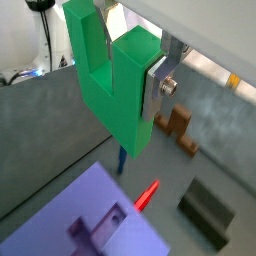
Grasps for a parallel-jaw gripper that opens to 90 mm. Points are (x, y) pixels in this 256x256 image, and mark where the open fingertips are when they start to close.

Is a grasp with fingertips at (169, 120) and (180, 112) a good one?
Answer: Yes

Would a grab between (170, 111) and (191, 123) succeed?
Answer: Yes

